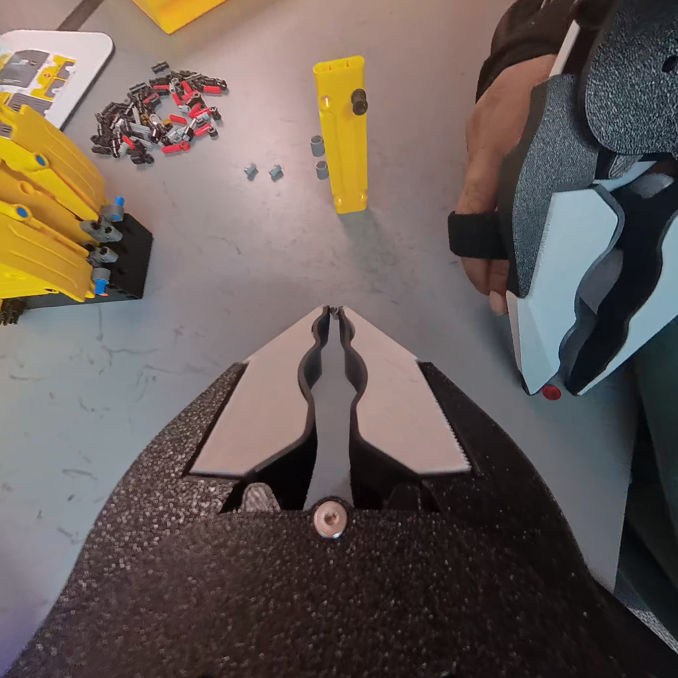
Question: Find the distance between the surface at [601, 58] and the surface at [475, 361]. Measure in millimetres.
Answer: Estimated: 130 millimetres.

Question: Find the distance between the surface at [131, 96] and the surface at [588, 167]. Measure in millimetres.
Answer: Estimated: 372 millimetres.

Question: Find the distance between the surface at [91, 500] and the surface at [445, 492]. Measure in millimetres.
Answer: Estimated: 214 millimetres.

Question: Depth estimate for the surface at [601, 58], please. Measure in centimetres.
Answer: About 8.0 centimetres from the camera.

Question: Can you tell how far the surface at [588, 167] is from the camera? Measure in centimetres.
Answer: 9.6 centimetres.

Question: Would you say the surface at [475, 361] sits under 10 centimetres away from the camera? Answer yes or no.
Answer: no

